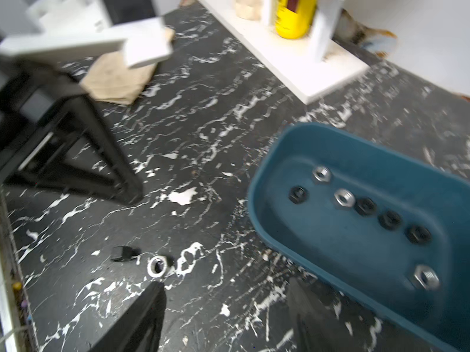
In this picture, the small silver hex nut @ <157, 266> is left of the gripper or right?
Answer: left
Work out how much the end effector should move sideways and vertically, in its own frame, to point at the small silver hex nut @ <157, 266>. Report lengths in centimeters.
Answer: 9.0 left; 11.6 down
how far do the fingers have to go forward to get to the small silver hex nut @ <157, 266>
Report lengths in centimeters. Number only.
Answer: 11.3
